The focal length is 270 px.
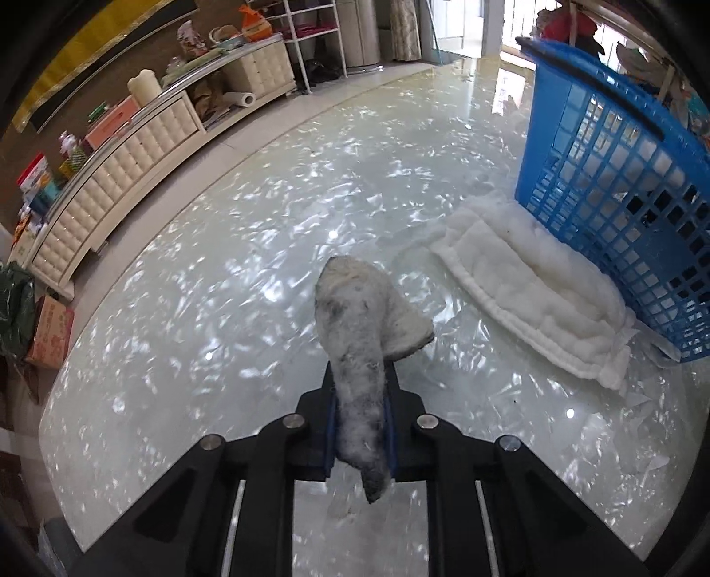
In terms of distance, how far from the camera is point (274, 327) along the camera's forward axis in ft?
0.53

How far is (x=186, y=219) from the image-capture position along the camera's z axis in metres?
0.22

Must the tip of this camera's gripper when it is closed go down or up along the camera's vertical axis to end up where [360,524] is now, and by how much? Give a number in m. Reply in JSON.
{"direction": "down", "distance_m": 0.085}

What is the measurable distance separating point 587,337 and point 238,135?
56.09 inches

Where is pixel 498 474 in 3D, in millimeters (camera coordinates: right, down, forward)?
(38, 48, 55)

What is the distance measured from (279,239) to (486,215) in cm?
14.4

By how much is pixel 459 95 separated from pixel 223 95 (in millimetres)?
1453

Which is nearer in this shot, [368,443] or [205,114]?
[368,443]

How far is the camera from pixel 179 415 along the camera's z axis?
14.1 centimetres

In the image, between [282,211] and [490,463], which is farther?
[282,211]

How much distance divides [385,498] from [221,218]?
24.0 cm

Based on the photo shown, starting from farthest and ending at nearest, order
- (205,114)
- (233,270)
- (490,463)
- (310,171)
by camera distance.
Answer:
(205,114) → (310,171) → (233,270) → (490,463)

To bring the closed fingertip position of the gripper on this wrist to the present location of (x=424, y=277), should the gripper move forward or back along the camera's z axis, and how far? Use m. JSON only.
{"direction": "forward", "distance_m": 0.033}

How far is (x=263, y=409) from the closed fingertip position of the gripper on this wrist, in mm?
62

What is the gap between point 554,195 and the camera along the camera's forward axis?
0.14 meters

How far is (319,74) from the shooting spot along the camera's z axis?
46.24 inches

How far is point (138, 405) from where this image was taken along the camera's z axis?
14.5 cm

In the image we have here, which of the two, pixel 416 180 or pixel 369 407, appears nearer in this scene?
pixel 369 407

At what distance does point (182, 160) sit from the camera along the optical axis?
977mm

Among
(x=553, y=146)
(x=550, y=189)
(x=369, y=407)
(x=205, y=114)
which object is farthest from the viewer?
(x=205, y=114)

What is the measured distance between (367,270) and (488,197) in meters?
0.12

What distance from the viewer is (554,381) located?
124 mm

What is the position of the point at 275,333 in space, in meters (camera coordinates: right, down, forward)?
(-0.050, 0.022, 0.159)

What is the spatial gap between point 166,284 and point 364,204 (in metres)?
0.18

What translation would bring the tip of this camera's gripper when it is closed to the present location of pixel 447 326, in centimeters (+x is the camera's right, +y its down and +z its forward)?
(5.1, -1.8, 1.8)

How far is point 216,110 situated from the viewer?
102.7cm

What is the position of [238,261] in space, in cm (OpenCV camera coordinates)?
(-8.8, -2.7, 18.6)
